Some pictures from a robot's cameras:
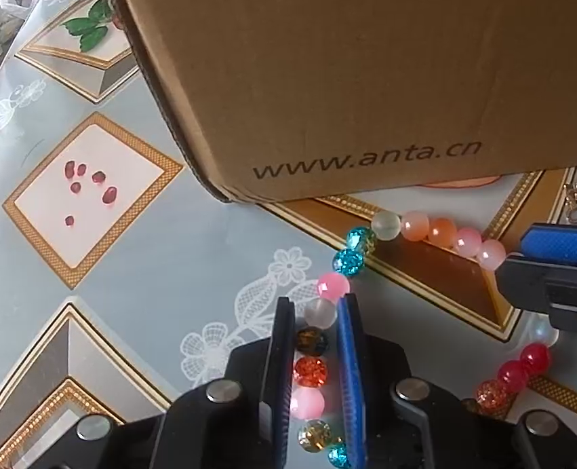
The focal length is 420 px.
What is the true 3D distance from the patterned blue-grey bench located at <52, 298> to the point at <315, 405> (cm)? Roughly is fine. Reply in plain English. Best guess: 11 centimetres.
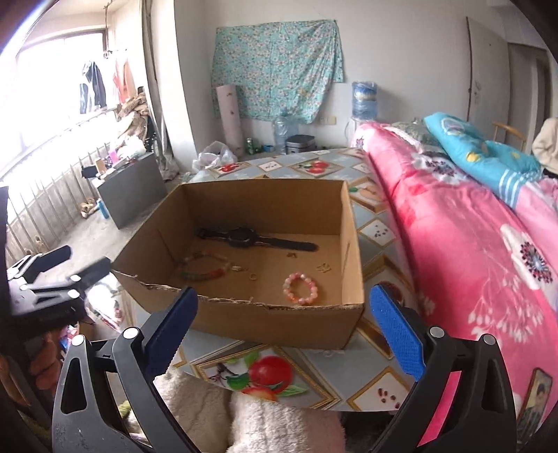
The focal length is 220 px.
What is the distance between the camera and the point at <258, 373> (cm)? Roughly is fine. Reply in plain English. 21 centimetres, roughly.
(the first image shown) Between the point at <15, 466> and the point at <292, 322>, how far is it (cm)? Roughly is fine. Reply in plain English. Somewhere around 12 centimetres.
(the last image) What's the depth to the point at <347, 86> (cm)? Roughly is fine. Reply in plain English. Depth: 171 centimetres.
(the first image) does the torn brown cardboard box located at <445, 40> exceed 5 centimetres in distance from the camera Yes
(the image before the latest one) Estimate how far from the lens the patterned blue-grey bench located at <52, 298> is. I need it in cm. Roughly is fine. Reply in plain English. 14 centimetres.
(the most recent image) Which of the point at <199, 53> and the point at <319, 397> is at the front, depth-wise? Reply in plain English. The closer one is the point at <319, 397>.
